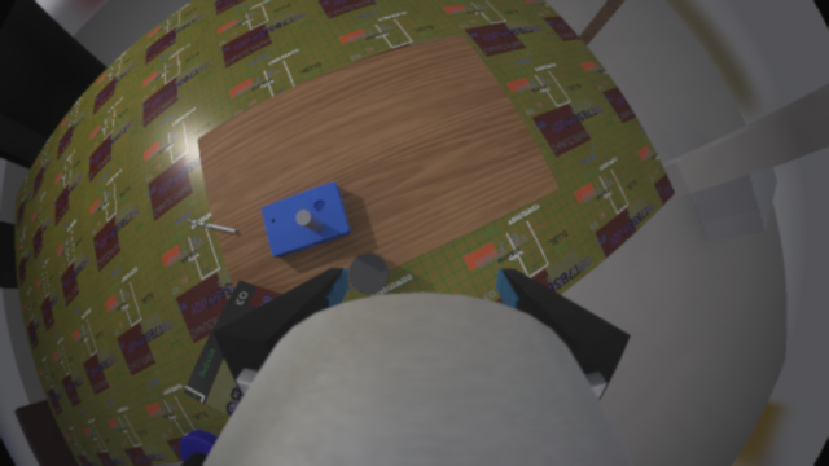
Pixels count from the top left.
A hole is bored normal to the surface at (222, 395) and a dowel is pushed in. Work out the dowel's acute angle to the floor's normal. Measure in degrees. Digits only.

39

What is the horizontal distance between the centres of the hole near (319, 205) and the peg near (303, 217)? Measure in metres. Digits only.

0.02

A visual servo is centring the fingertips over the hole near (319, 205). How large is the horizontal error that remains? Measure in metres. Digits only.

0.10

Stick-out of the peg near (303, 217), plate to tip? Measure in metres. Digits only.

0.05

